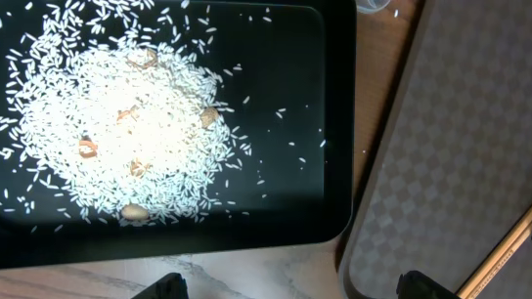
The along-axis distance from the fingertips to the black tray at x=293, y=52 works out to 19.1 cm.
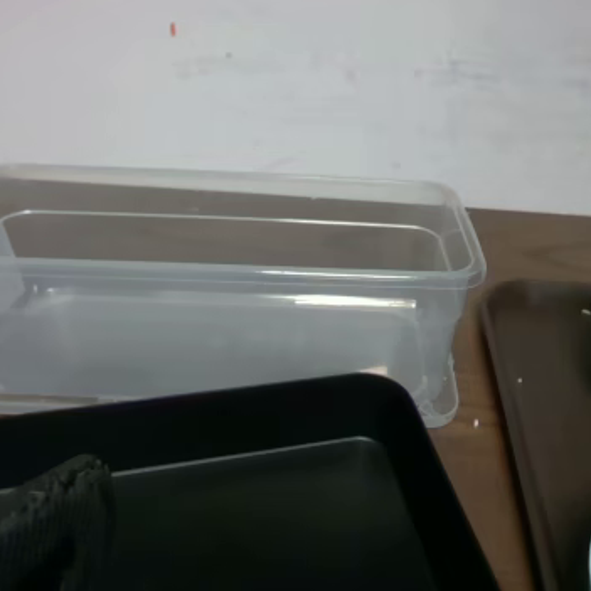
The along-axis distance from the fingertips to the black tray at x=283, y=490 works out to 13.6 cm.
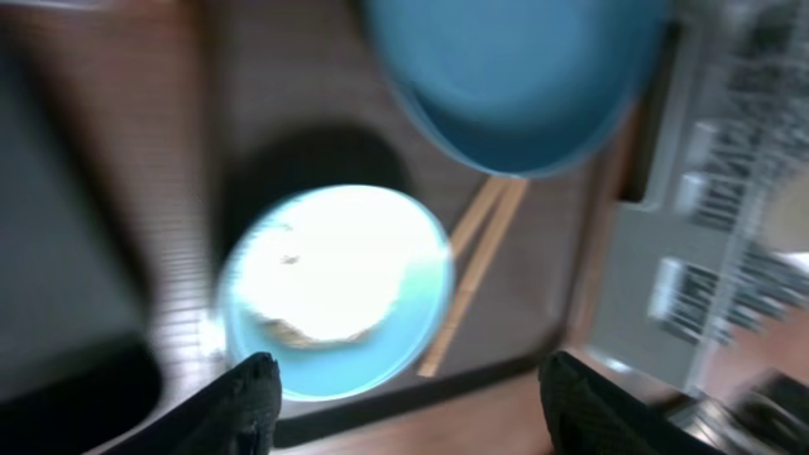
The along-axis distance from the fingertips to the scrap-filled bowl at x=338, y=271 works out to 13.5 cm.
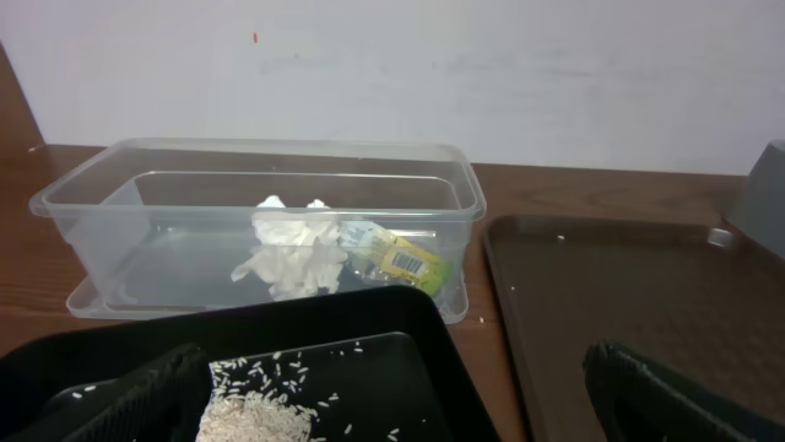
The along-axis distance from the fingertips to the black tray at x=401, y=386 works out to 12.5 cm.
